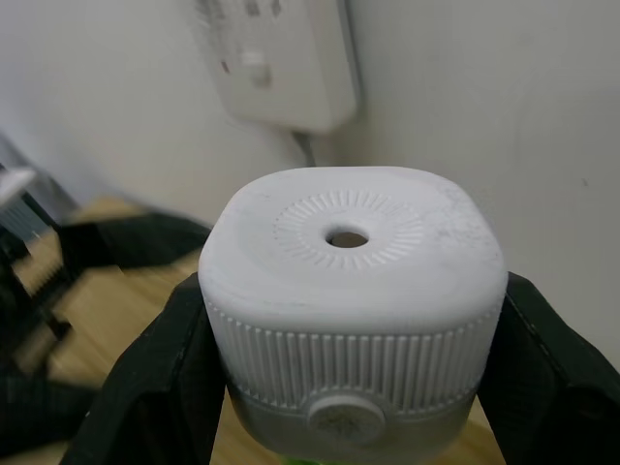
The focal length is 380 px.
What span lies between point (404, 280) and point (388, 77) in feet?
0.437

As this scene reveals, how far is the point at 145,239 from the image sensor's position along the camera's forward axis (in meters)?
0.154

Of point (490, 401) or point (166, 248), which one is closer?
point (490, 401)

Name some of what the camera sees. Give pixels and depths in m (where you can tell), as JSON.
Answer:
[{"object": "heater", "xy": [355, 261], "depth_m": 0.067}, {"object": "strip", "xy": [281, 58]}]

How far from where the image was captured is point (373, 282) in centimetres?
6.2

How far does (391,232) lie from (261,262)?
0.027 m

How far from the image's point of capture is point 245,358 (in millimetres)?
65

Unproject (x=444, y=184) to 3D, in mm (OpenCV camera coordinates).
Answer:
(32, -12, 89)

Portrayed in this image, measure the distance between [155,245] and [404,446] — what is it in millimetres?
119

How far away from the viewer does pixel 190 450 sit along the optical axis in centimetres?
6.5

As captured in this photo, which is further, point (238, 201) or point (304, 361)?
point (238, 201)

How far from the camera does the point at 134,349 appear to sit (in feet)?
0.210

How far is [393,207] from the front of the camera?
82 mm

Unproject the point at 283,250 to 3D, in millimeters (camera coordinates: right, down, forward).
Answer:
(-5, 3, 70)

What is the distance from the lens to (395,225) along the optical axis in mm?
77

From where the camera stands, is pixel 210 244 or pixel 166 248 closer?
pixel 210 244

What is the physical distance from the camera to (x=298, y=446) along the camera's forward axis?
0.073m

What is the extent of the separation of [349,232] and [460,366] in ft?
0.109
